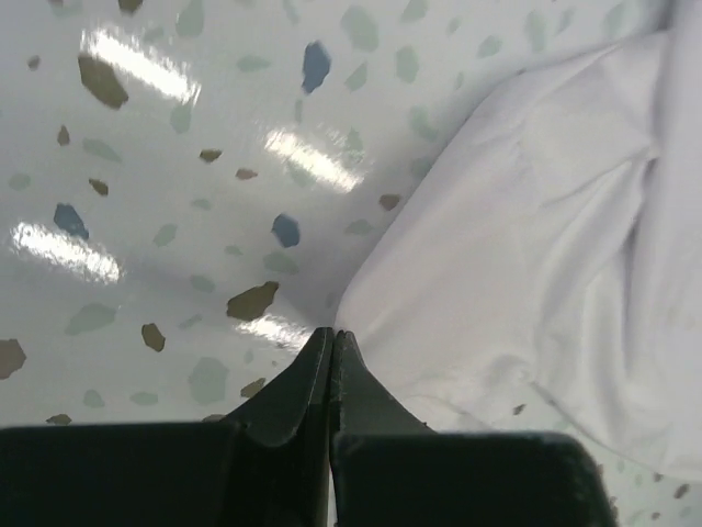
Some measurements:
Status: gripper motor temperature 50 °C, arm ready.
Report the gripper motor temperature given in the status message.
The gripper motor temperature is 50 °C.
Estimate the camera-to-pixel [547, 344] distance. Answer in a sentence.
In this image, the depth of pixel [547, 344] is roughly 10.1 in.
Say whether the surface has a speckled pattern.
Yes, it does.
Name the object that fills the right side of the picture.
It is a piece of white fabric, possibly a garment.
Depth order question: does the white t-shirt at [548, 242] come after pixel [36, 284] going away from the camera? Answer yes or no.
yes
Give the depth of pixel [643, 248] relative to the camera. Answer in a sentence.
From the lens, pixel [643, 248] is about 10.1 in away.
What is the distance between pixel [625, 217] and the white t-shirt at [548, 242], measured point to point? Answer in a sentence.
The actual distance between pixel [625, 217] and the white t-shirt at [548, 242] is close to 1.9 in.
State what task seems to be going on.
Grasping or handling white fabric.
